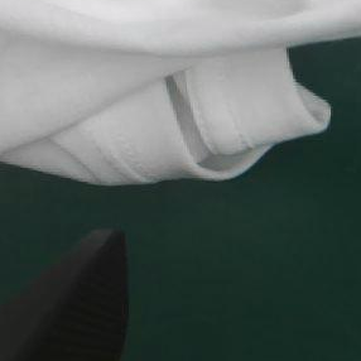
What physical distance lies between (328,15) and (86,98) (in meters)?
0.071

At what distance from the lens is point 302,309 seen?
19.5cm

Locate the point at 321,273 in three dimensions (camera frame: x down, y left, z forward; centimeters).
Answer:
(2.8, -4.3, 19.0)

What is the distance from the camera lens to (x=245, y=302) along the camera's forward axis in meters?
0.199

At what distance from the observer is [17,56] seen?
17.6 cm

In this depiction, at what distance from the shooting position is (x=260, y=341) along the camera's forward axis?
0.201m

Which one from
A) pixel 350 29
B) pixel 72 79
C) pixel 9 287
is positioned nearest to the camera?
pixel 350 29

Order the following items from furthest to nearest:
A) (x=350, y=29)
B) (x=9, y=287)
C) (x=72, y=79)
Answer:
(x=9, y=287) > (x=72, y=79) > (x=350, y=29)

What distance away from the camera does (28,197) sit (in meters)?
0.207

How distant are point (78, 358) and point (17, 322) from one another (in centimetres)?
1.5

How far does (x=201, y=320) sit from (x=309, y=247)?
0.043 meters

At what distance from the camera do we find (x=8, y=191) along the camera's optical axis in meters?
0.208

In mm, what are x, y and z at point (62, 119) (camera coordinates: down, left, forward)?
(-17, 32, 173)

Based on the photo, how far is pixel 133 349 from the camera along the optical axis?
0.214 m

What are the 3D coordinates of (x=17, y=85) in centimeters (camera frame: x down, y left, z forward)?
(-2.6, 4.4, 17.6)

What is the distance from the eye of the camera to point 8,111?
17.8cm

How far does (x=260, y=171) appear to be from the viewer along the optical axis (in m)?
0.187

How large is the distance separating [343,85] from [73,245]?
9.9cm

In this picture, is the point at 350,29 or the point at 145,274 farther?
the point at 145,274

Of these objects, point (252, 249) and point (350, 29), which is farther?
point (252, 249)

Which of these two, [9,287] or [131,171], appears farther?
[9,287]

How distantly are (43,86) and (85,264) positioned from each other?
80mm

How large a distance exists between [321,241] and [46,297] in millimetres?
109
